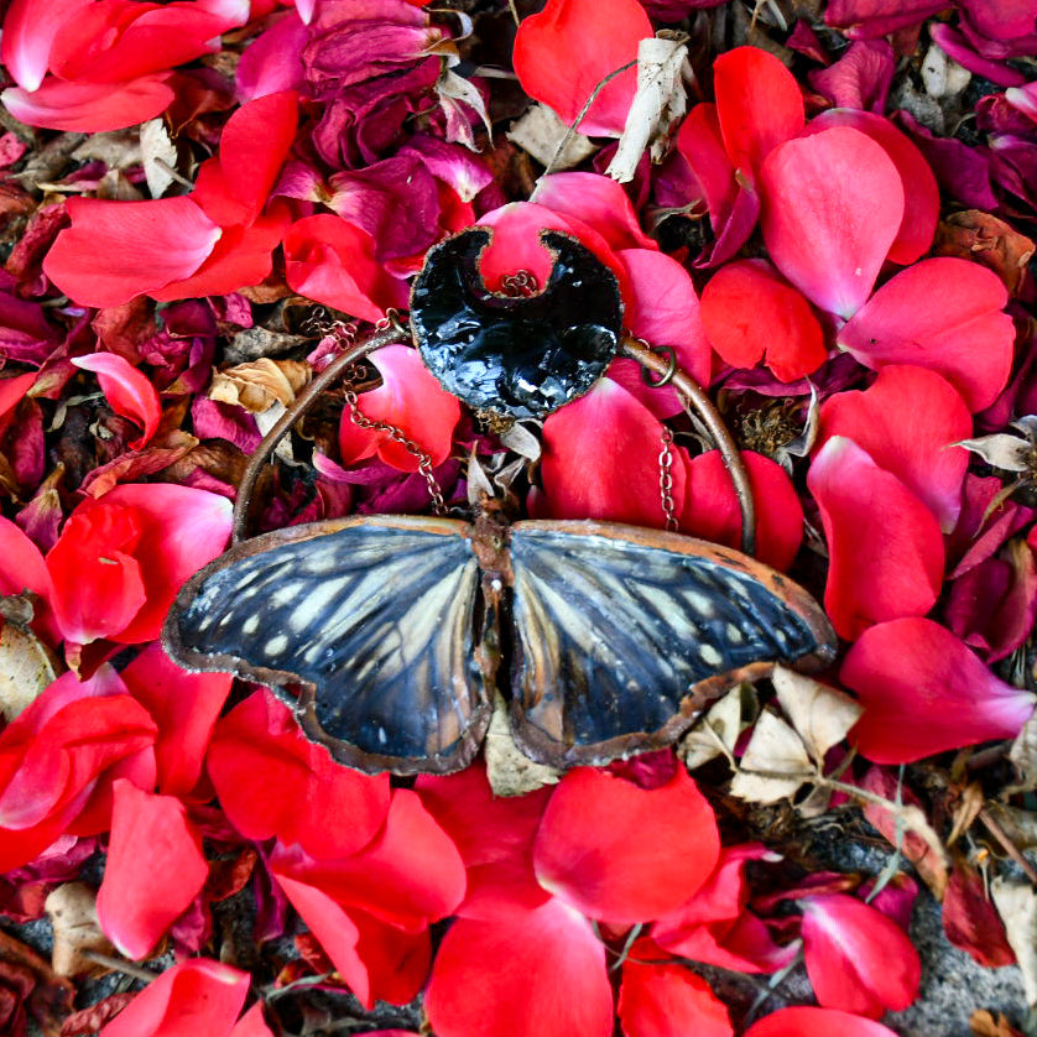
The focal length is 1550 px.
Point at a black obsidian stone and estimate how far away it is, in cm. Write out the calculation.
Location: (515, 327)
Opposite edges: (411, 317), (619, 337)
Size in pixels = √((619 - 411)² + (337 - 317)²) = 209 px
Actual size ≈ 3.3 cm
Depth = focal length × actual size / size in pixels = 1550 × 3.3 / 209 = 24.5 cm
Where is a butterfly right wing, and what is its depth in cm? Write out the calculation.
Location: (349, 635)
Opposite edges: (196, 576), (485, 694)
Size in pixels = √((485 - 196)² + (694 - 576)²) = 312 px
Actual size ≈ 4.9 cm
Depth = focal length × actual size / size in pixels = 1550 × 4.9 / 312 = 24.3 cm
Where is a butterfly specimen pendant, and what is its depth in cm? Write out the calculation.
Location: (485, 626)
Opposite edges: (168, 631), (832, 636)
Size in pixels = √((832 - 168)² + (636 - 631)²) = 664 px
Actual size ≈ 10.2 cm
Depth = focal length × actual size / size in pixels = 1550 × 10.2 / 664 = 23.8 cm
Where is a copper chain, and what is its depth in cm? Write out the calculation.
Location: (386, 426)
Opposite edges: (344, 324), (436, 512)
Size in pixels = √((436 - 344)² + (512 - 324)²) = 209 px
Actual size ≈ 3.4 cm
Depth = focal length × actual size / size in pixels = 1550 × 3.4 / 209 = 25.2 cm
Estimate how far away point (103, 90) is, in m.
0.264
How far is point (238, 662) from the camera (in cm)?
23.8
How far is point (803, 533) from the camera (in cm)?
25.2
